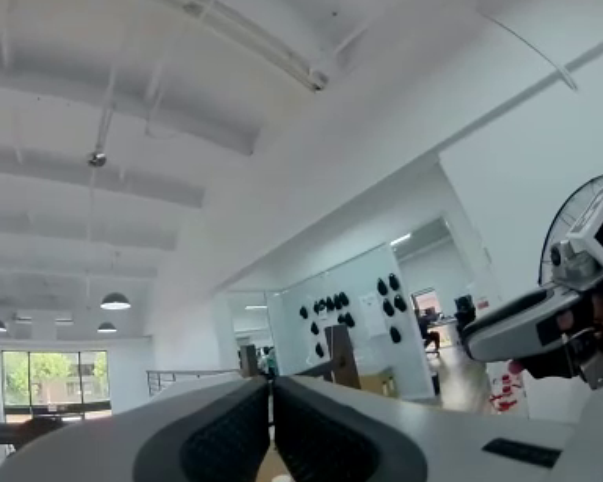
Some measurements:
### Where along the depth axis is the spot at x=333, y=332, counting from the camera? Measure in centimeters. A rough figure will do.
185

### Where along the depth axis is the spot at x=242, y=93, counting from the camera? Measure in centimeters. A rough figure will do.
232

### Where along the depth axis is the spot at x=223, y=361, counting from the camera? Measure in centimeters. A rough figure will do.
336

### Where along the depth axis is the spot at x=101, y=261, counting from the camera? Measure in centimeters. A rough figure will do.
410

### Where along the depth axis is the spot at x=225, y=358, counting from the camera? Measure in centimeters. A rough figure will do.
340

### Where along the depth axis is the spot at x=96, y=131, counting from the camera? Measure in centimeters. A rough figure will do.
204

